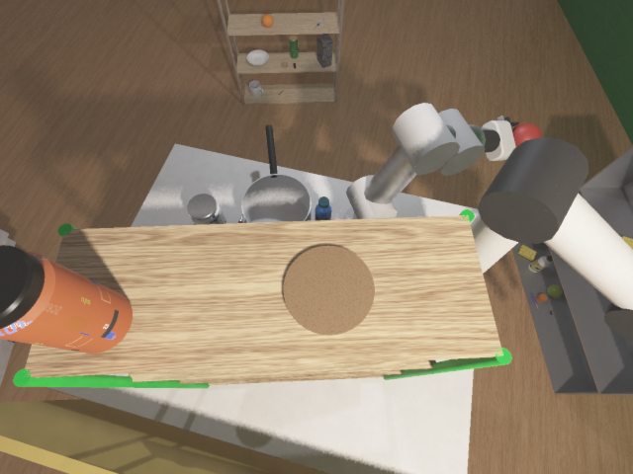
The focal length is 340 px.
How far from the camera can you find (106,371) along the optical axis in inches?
12.98

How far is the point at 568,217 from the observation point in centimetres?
48.0

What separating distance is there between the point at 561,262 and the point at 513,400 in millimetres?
721

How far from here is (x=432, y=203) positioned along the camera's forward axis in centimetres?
111.0

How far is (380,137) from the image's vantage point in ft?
7.726

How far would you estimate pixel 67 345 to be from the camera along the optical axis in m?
0.283

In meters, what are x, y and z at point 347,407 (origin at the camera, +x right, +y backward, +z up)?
(0.079, -0.866, -0.433)

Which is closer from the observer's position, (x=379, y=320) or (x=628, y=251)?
(x=379, y=320)

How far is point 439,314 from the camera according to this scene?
354 mm

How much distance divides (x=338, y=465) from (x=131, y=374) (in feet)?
1.843

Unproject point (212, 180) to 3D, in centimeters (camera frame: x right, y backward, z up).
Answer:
(-35.0, -114.4, 19.1)

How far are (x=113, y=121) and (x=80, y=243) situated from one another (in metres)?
2.470

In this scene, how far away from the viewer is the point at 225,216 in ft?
3.489

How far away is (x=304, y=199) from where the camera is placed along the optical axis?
1074mm

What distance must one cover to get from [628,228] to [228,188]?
1620 mm

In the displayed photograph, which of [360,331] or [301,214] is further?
[301,214]

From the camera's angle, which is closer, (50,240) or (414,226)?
(414,226)
